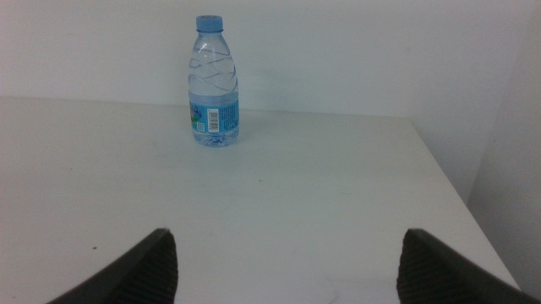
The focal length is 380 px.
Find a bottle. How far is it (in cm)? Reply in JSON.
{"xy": [213, 84], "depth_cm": 48.4}
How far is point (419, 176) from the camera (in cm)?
48.1
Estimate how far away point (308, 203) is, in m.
0.417
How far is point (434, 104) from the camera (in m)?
0.640
